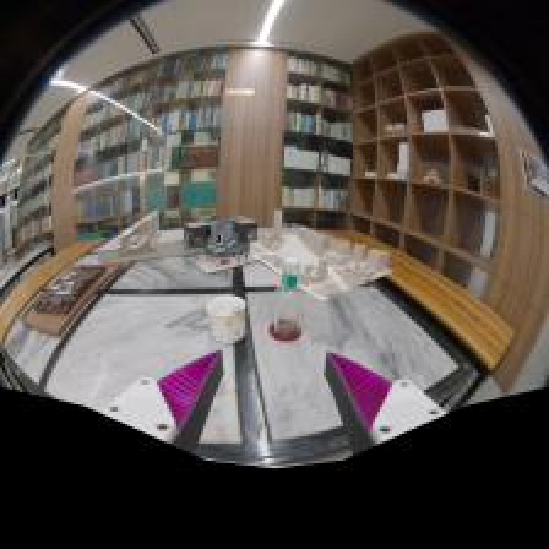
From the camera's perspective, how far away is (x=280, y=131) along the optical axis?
84.14 inches

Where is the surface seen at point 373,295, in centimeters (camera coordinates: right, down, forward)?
(39.1, 8.5, 78.3)

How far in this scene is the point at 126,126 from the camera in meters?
1.666

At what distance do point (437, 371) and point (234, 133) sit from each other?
2665 millimetres

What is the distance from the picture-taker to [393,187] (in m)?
2.124

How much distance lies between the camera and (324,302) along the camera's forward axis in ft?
2.363

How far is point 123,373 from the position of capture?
35.8cm

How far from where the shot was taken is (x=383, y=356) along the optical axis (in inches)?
18.57

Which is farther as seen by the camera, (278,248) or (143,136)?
(143,136)

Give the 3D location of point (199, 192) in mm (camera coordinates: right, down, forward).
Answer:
(-877, -951, 2272)

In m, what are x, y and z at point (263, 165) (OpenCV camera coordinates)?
(-0.133, -1.265, 2.278)

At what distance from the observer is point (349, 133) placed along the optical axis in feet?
7.478

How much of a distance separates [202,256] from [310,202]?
6.226 feet

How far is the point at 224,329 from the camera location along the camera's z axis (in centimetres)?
48.7

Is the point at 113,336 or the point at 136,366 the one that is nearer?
the point at 136,366

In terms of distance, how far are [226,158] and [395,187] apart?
2.028 m

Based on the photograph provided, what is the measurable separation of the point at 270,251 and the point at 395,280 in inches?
29.60

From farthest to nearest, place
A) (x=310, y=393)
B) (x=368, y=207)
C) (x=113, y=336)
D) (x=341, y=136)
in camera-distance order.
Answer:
(x=368, y=207) → (x=341, y=136) → (x=113, y=336) → (x=310, y=393)

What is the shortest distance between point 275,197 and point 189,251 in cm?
160.8

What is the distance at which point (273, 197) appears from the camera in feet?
8.052

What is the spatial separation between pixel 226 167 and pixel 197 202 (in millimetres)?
529

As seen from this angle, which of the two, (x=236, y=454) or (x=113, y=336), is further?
(x=113, y=336)

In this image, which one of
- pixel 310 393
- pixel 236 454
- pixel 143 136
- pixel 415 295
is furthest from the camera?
pixel 143 136
